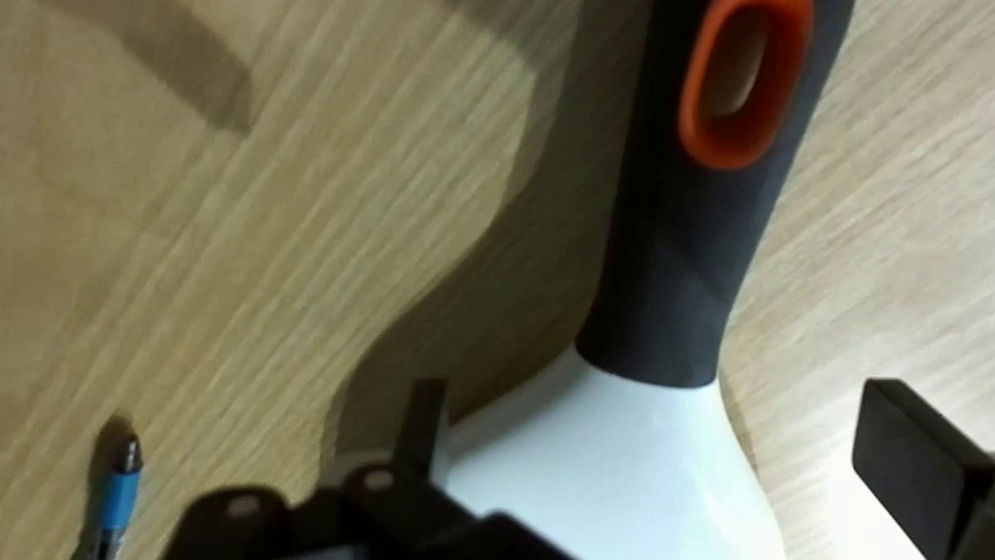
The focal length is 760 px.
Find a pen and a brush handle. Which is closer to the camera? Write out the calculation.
Pen: pixel (122, 487), depth ≈ 28.4 cm
Brush handle: pixel (695, 197), depth ≈ 16.1 cm
Compare the depths: 16.1 < 28.4
Closer to the camera: brush handle
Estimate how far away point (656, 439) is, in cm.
21.0
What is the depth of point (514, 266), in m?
0.212
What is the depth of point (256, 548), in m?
0.098
